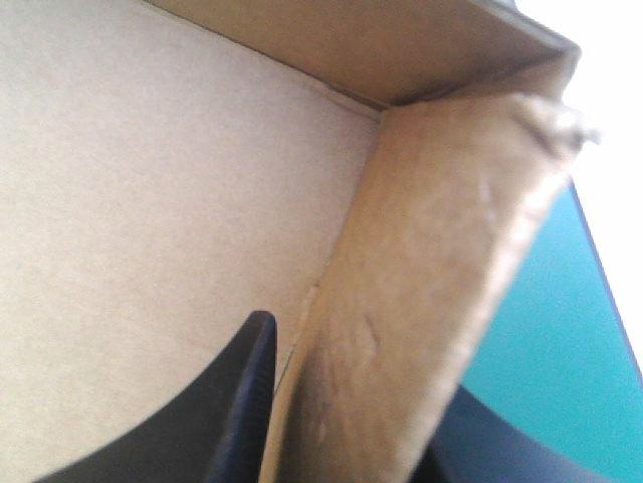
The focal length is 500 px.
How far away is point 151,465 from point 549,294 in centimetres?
15.5

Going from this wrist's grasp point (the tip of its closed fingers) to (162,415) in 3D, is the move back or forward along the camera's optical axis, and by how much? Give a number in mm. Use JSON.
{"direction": "back", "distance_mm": 46}

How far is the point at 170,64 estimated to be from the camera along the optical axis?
0.433ft

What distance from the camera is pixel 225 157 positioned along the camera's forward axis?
13.7 centimetres

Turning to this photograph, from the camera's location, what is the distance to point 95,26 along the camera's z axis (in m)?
0.129

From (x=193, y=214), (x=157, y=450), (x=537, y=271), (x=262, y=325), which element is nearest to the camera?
(x=157, y=450)

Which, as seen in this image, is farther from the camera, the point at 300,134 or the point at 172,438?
the point at 300,134

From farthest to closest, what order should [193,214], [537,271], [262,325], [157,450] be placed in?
[537,271] > [193,214] > [262,325] > [157,450]

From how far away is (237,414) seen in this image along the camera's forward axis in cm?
7.7

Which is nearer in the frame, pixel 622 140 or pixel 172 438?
pixel 172 438

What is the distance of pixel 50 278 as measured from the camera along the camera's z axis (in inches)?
5.34

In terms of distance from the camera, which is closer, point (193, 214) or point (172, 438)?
point (172, 438)

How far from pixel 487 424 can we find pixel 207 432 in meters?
0.041

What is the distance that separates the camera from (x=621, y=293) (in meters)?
0.179

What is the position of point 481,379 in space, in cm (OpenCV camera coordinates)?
(5.8, 5.8, 18.1)

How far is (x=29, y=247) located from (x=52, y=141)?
0.095 ft

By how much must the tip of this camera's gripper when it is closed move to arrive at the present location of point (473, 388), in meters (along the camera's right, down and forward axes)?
(0.054, 0.030, 0.059)

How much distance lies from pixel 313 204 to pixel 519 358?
10.0cm

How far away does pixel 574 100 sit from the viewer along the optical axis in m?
0.167

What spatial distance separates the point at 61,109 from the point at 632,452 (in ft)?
0.750

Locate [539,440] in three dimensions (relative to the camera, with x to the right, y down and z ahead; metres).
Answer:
(0.081, 0.082, 0.186)

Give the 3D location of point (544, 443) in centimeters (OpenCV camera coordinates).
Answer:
(8.3, 8.4, 18.7)

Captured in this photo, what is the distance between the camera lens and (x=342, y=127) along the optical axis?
14.0cm

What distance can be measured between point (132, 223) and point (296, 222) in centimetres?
4.5

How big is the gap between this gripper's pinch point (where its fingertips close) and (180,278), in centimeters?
4.7

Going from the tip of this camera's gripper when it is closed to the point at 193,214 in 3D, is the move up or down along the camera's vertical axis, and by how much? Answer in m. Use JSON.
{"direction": "up", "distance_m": 0.033}

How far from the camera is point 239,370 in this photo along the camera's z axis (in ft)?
0.294
